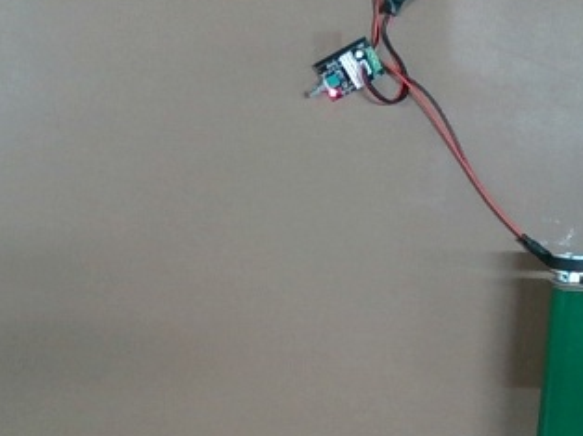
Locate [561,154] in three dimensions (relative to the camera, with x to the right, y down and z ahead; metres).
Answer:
(0.229, -0.054, 0.608)

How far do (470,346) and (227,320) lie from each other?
0.21m

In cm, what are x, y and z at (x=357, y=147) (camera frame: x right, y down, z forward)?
(5.5, -6.0, 60.8)

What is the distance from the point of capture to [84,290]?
0.62 meters

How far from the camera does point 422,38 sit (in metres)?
0.60

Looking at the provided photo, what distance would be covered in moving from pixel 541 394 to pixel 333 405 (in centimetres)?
18.0

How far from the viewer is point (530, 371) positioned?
62.8 centimetres

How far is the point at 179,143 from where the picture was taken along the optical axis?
1.991 ft

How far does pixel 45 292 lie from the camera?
62.0 cm

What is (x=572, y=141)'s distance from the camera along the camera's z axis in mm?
607

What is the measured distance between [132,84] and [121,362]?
239 millimetres

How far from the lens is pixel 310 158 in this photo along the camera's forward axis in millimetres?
608

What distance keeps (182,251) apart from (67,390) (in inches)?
6.25

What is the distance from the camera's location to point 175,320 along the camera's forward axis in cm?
62.3

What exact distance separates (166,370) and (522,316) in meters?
0.31

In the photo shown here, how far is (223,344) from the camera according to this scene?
2.050 feet

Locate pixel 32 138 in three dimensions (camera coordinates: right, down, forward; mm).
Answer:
(-220, -68, 606)

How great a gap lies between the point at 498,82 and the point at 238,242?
25.8 cm
